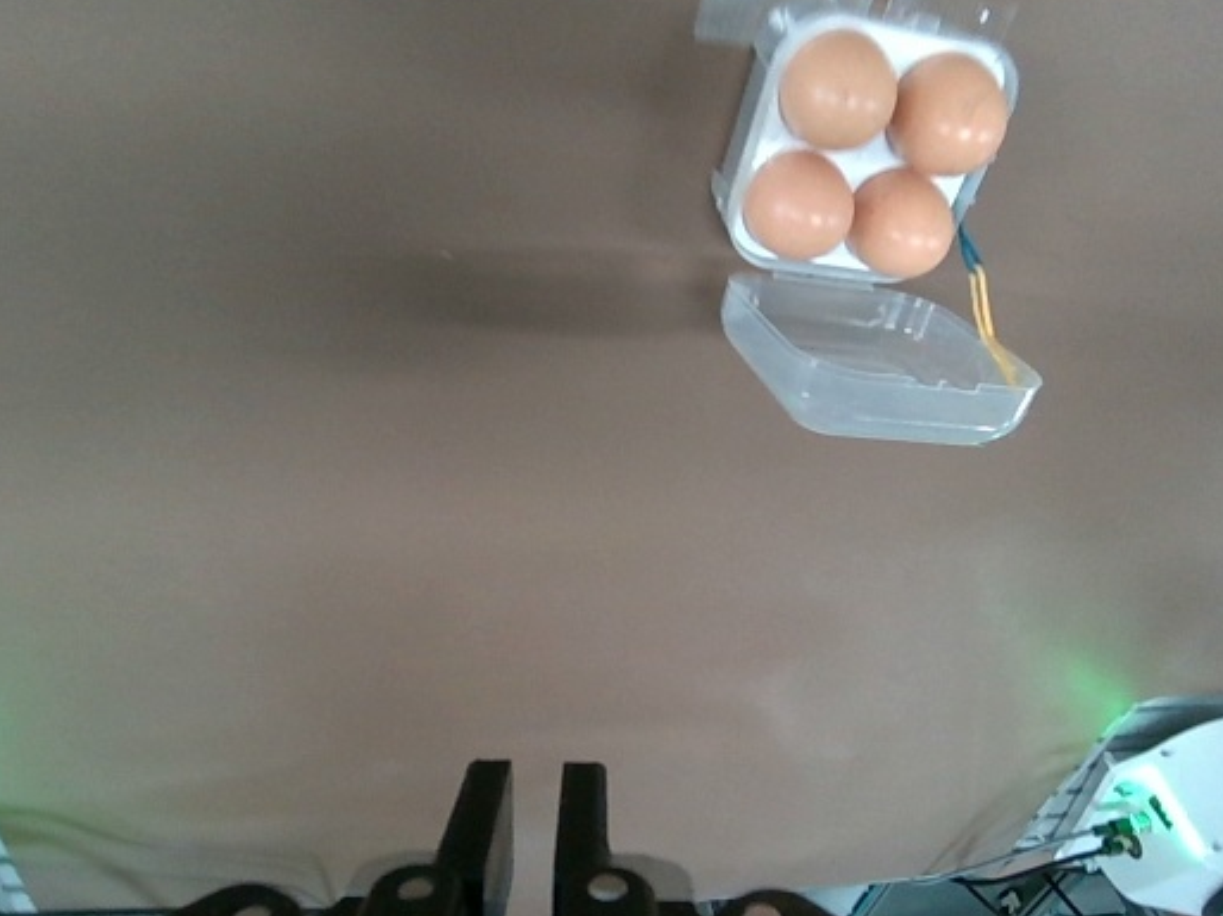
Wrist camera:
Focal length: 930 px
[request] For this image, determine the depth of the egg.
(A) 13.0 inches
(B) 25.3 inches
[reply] A
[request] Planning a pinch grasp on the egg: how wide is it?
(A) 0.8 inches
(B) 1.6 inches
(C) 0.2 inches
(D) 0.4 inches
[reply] B
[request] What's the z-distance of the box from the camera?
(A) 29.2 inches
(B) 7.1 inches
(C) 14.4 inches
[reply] C
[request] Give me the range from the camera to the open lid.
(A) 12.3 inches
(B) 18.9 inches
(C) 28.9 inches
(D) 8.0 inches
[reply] A
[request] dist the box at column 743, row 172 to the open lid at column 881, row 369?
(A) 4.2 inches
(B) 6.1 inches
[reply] A
